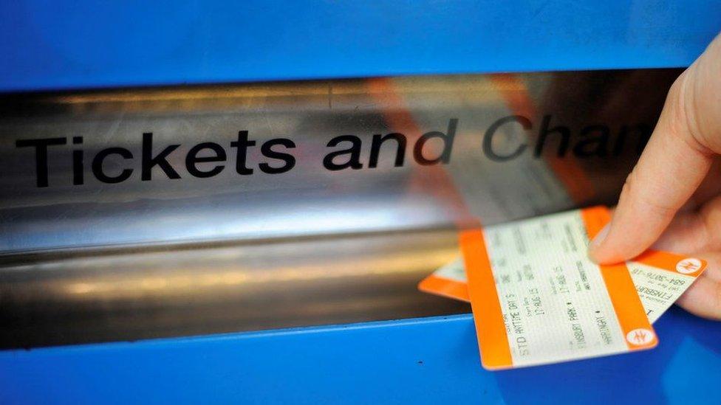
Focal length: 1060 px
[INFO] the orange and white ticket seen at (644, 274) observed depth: 13.7 inches
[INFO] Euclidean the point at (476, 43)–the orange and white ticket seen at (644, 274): 3.8 inches
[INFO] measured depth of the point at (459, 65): 12.7 inches
